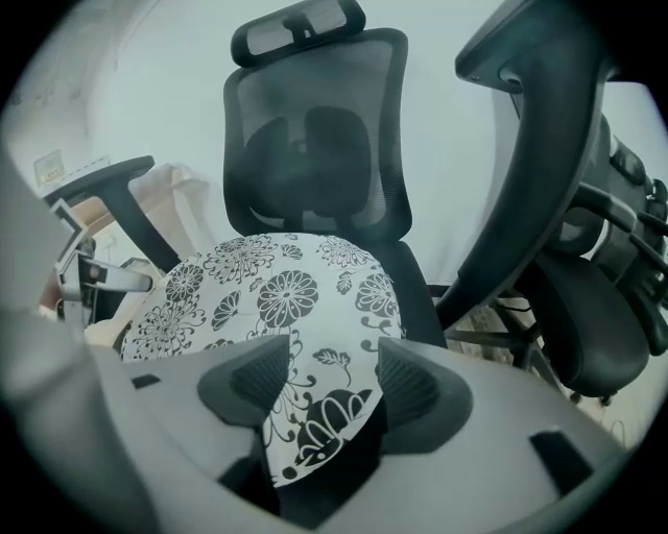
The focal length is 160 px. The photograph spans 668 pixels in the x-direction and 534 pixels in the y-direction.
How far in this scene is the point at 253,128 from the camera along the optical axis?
29.9cm

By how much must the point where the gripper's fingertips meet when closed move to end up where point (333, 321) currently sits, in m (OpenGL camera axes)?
(0.007, -0.005, -0.042)

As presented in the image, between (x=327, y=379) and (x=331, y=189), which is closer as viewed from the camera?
(x=327, y=379)

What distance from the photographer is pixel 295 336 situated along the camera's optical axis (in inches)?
5.67

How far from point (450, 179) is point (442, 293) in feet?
1.78

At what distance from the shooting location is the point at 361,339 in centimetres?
13.1

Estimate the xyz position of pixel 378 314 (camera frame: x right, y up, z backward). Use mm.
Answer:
(43, -50, -145)

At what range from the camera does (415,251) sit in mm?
596

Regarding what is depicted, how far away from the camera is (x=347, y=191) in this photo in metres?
0.31

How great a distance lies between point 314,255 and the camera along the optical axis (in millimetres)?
268

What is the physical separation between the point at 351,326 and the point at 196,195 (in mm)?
890

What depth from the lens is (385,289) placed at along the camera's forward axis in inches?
6.41

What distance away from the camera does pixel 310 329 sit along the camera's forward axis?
148mm

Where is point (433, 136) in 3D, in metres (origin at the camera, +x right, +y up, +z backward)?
(0.295, 0.375, -0.344)

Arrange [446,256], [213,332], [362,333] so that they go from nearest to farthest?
[362,333] < [213,332] < [446,256]

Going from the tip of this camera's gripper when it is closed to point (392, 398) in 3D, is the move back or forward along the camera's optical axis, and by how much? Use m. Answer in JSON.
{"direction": "back", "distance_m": 0.033}

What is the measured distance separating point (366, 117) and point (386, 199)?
17.2cm

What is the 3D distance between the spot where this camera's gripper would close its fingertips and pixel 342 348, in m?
0.03

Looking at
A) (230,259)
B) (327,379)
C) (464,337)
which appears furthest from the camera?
(464,337)

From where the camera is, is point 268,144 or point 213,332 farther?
point 268,144

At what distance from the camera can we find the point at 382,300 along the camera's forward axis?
15.4cm

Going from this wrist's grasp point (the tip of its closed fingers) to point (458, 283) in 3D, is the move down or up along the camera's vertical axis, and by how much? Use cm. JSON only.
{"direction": "up", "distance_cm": 2.9}

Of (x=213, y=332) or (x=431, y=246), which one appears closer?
(x=213, y=332)

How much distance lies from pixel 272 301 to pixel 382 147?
1.064 ft

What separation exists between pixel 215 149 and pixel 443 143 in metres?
0.82

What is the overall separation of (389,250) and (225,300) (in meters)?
0.28

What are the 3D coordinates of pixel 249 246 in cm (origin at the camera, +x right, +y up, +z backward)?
(-17.6, 3.4, -30.9)
